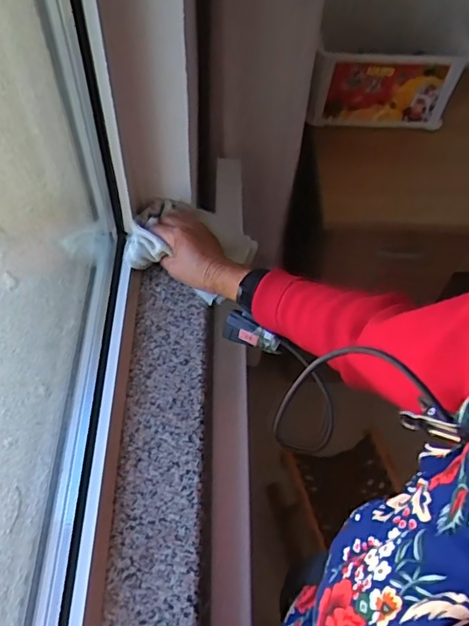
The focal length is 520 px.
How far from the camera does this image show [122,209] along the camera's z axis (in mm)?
661

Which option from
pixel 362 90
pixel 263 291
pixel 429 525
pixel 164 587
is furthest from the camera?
pixel 362 90

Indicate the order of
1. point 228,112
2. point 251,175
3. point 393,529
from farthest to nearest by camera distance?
point 251,175 → point 228,112 → point 393,529

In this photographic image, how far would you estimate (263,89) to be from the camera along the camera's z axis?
34.30 inches

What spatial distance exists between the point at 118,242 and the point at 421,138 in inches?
30.54

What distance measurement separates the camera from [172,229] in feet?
2.128

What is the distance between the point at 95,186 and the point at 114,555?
0.419 meters

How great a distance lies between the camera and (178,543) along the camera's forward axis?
49.8 centimetres

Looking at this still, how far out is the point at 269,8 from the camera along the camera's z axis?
2.448 ft

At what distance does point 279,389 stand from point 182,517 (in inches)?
33.83

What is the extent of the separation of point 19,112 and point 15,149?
0.053 meters

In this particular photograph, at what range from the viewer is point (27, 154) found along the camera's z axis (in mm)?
641

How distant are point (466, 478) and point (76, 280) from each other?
1.796 ft

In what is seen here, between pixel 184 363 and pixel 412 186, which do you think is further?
pixel 412 186

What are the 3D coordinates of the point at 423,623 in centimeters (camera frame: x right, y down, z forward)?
(8.3, 13.7, 22.6)

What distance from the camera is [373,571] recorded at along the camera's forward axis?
278mm

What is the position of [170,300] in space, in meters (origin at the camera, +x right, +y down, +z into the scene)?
(-0.082, -0.016, 0.671)

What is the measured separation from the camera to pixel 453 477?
0.276 m

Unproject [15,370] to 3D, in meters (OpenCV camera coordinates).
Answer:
(-0.272, 0.072, 0.633)

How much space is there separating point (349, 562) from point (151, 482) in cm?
27.2

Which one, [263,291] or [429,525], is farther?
[263,291]

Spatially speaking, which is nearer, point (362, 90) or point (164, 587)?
point (164, 587)

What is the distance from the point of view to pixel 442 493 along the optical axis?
0.276m
